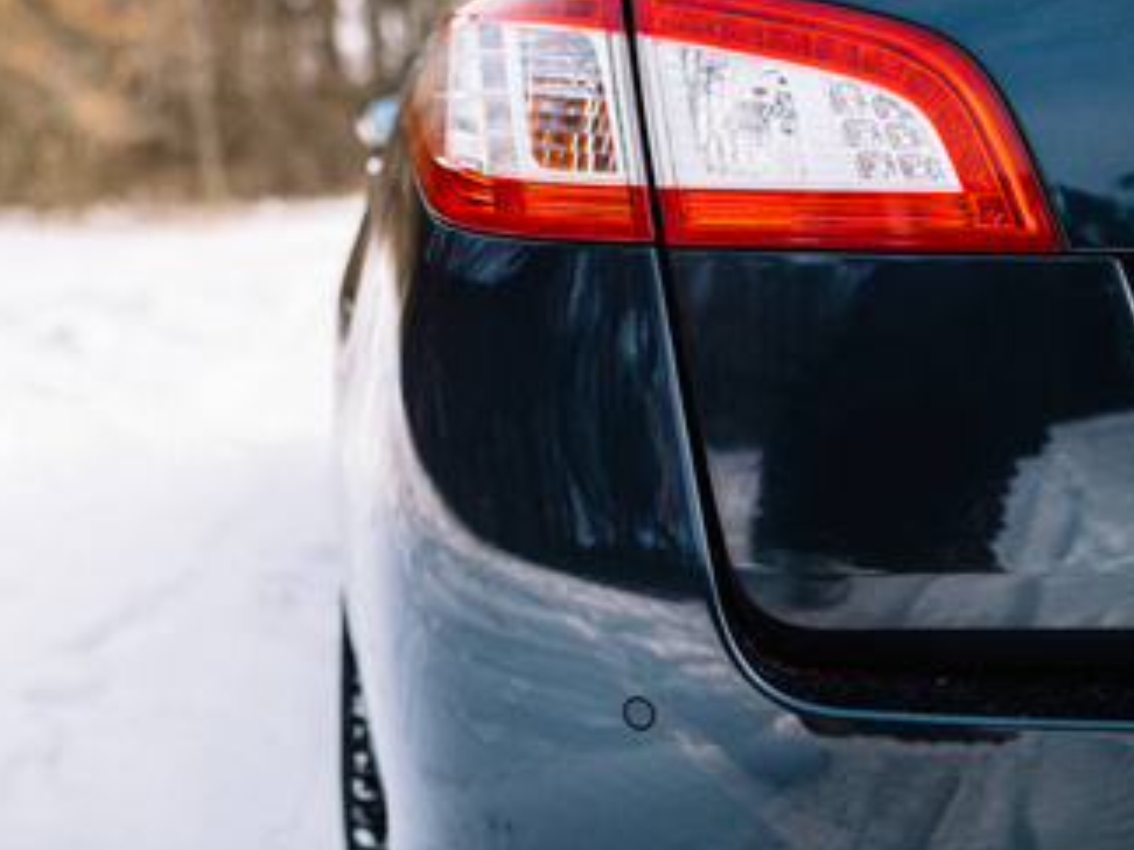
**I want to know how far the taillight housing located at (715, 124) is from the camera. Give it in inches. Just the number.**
46.8

